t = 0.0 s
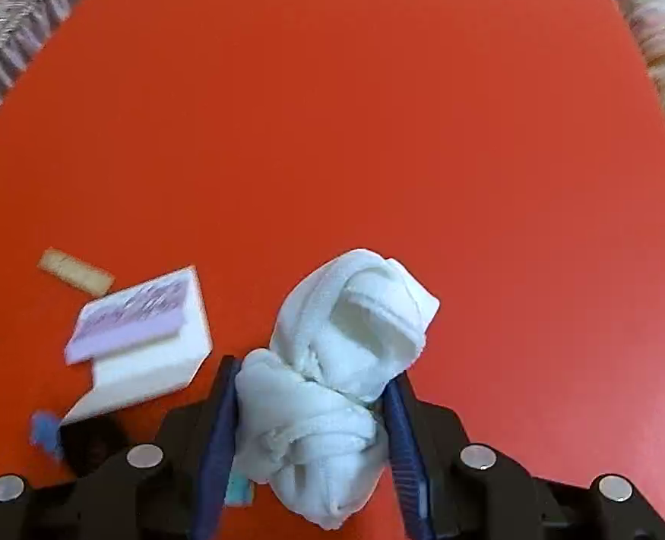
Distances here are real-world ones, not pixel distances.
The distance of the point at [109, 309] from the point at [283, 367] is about 0.137 m.
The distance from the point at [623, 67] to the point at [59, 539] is 0.352 m.
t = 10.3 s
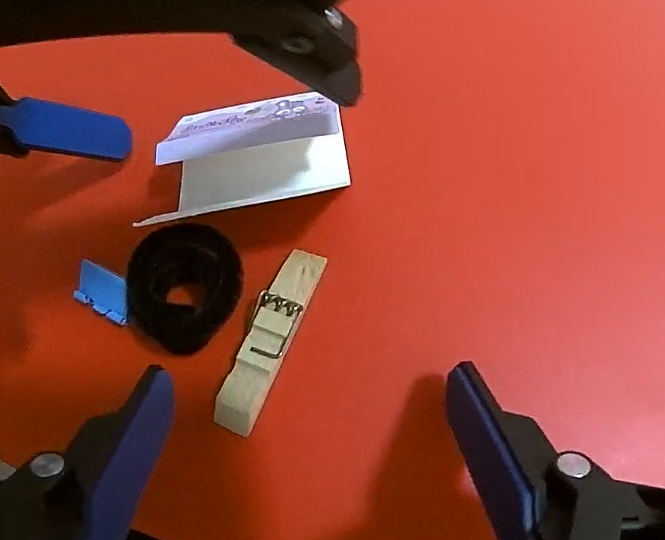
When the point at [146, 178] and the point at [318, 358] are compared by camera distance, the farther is the point at [146, 178].
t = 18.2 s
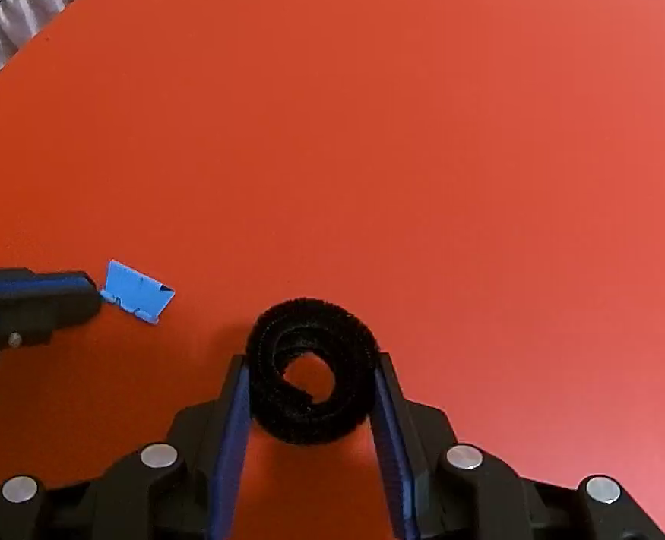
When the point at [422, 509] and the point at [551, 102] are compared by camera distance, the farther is the point at [551, 102].
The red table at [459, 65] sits 0.210 m from the camera.
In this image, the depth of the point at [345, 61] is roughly 0.214 m.
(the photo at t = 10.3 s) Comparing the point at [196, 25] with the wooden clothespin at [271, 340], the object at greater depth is the wooden clothespin at [271, 340].
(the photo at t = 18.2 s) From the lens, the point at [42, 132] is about 0.208 m away.
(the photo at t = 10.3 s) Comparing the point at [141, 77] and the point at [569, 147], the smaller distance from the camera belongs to the point at [569, 147].
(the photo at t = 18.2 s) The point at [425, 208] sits 0.173 m from the camera.
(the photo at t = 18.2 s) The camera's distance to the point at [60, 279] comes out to 0.144 m.
